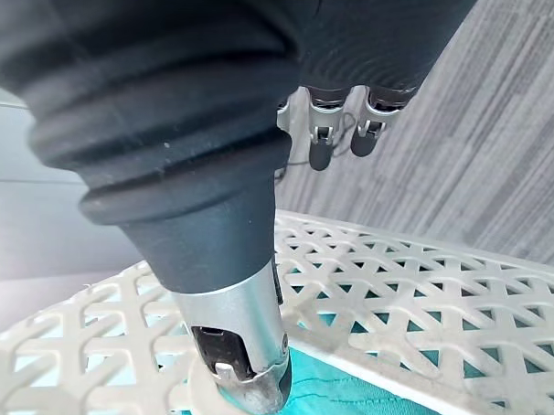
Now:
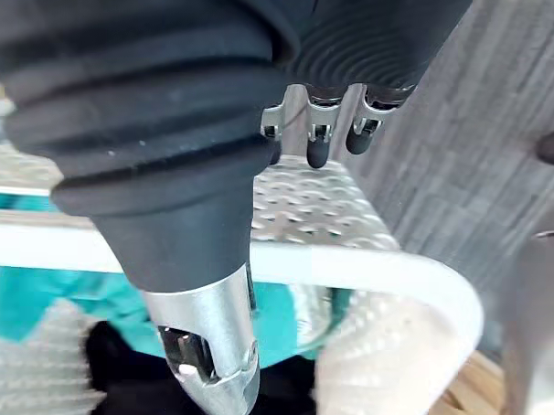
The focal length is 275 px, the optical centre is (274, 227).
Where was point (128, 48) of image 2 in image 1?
on the gripper
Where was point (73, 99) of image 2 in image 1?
on the gripper
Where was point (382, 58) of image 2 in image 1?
on the gripper
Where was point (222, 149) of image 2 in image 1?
on the gripper
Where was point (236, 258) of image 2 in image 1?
on the gripper
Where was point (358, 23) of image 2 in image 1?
on the gripper
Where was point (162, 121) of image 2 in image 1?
on the gripper
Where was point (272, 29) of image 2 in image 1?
on the gripper
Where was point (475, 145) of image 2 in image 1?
out of view
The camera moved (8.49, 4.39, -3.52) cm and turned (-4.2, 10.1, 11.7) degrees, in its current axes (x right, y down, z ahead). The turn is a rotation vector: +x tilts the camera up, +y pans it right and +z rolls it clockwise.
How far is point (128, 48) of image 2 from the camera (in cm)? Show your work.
Same point in image 1: it moves with the camera, so can't triangulate
Depth by eye ~ 3.7 cm
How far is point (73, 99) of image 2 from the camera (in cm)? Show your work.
Same point in image 1: it moves with the camera, so can't triangulate
Depth by eye ~ 4.0 cm
